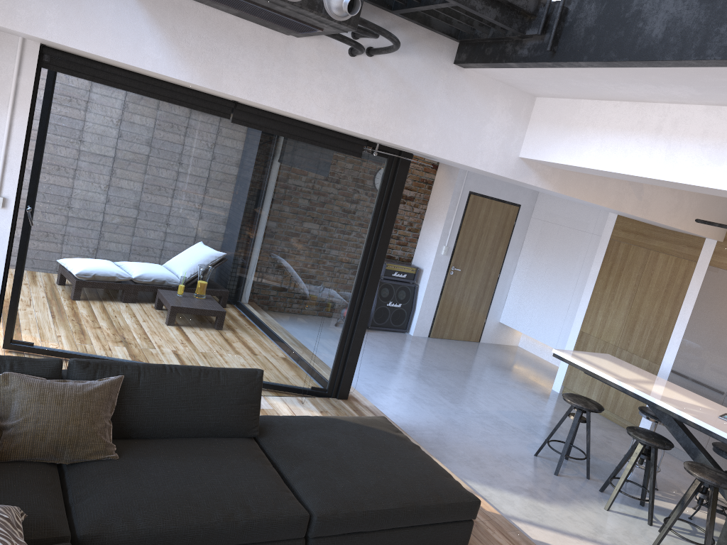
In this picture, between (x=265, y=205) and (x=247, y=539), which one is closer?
(x=247, y=539)

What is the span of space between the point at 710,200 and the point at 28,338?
19.9 ft

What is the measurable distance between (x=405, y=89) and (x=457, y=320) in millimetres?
5468

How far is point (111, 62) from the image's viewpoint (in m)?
3.38

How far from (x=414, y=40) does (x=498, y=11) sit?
695 mm

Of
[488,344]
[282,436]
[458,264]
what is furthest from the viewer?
[488,344]

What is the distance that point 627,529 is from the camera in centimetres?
463

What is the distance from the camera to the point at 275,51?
11.8ft

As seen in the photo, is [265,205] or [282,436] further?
[265,205]

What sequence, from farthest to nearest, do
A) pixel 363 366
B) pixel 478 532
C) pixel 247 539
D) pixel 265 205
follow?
pixel 363 366
pixel 265 205
pixel 478 532
pixel 247 539

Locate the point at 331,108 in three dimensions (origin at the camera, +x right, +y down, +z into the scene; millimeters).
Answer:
(-197, -1064, 3849)

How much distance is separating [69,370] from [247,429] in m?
0.91

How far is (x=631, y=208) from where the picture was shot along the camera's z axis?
18.1ft

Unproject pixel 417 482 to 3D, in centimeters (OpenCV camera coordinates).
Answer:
(28, 103, 324)

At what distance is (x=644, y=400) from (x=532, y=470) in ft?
3.50

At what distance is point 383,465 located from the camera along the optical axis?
3314mm

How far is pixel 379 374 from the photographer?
265 inches

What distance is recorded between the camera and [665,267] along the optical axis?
22.5 feet

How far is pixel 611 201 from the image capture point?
5363 millimetres

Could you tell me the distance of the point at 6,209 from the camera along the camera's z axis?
3.48 m

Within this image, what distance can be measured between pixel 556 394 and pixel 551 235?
7.80 ft

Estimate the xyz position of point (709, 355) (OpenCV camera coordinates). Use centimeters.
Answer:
(349, 74, 634)

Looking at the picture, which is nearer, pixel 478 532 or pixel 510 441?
pixel 478 532
